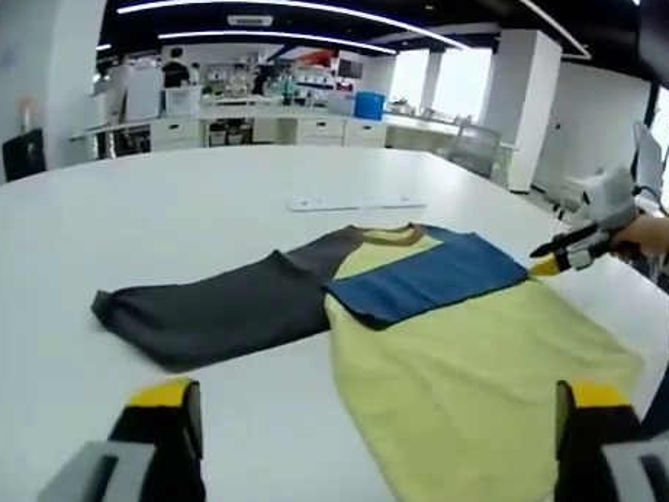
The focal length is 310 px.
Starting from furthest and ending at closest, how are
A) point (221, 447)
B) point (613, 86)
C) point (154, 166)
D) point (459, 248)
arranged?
point (613, 86)
point (154, 166)
point (459, 248)
point (221, 447)

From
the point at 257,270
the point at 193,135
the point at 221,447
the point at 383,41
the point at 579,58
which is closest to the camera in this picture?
the point at 221,447

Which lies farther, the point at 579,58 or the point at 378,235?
the point at 579,58

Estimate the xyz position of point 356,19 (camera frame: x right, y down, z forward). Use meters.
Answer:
(0.269, -4.846, 5.086)

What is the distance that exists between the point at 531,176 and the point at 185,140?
15.235 feet

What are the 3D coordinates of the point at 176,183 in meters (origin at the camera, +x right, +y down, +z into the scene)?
(-0.382, -0.159, 0.653)

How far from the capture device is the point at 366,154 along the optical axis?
106.2cm

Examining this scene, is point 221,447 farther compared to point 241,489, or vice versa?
point 221,447

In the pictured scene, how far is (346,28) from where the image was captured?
5632 mm

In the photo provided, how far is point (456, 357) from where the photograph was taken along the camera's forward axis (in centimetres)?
27.2

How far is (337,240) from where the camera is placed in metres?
0.457

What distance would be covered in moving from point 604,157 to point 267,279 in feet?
17.219

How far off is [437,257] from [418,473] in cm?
32.4

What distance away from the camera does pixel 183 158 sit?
85.1 centimetres

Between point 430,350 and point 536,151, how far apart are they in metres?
4.869

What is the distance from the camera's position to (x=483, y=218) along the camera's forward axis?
24.89 inches

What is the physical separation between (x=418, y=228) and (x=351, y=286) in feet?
0.738

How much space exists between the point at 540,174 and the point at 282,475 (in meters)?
5.759

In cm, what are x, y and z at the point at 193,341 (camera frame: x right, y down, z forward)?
(-13.3, 8.2, 25.6)

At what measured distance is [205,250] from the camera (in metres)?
0.407

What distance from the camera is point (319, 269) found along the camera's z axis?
1.257ft

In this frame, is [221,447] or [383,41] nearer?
[221,447]

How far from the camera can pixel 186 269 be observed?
1.197 feet
